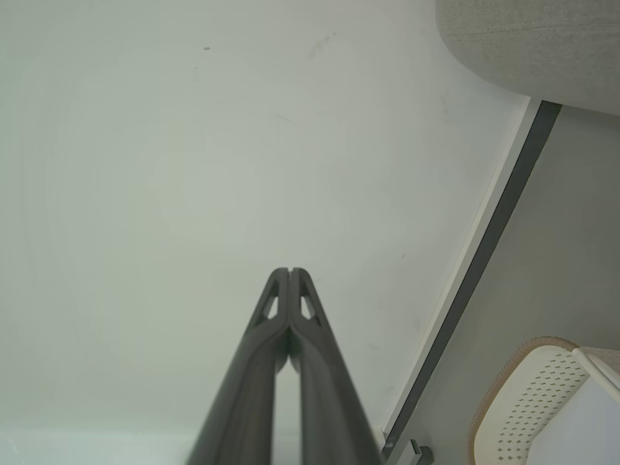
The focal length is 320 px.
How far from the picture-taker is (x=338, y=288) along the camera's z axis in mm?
696

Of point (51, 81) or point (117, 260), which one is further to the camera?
point (117, 260)

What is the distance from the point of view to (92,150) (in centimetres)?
50.7

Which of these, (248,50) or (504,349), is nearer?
(248,50)

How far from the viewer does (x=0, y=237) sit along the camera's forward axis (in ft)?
1.81

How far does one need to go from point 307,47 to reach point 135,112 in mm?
281

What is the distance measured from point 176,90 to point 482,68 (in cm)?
41.0

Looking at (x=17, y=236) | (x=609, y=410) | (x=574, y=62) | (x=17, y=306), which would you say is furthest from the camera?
(x=17, y=306)

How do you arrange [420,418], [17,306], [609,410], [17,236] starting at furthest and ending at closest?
[420,418] → [17,306] → [17,236] → [609,410]

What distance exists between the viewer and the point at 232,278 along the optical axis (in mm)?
653

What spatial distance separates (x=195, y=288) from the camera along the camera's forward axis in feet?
2.15

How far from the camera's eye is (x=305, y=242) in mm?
632

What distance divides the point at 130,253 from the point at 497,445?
2.410 ft

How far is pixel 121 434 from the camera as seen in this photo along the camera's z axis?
0.87 metres

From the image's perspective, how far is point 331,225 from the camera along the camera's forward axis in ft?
2.03

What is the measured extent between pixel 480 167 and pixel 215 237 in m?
0.52

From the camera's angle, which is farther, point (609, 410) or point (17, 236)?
point (17, 236)

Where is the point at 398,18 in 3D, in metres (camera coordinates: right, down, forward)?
(0.126, -0.309, 0.476)

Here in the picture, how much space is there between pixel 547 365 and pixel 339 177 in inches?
16.57

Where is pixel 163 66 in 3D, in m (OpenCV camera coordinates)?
(-0.217, -0.245, 0.468)

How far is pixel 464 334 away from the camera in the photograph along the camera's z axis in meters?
0.75

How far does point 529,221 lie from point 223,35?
0.61 meters

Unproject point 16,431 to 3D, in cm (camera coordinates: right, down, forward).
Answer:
(-88.8, 60.0, 82.1)
